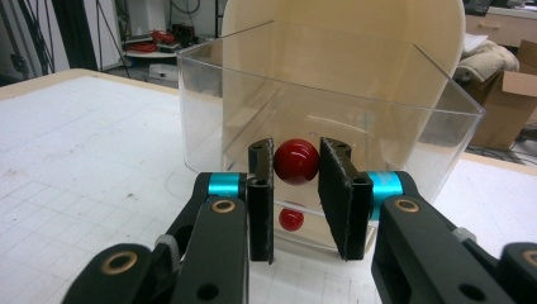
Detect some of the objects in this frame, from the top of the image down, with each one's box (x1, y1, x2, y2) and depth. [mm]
- beige cloth: [456, 39, 519, 82], 1521 mm
- cardboard box: [465, 41, 537, 151], 1602 mm

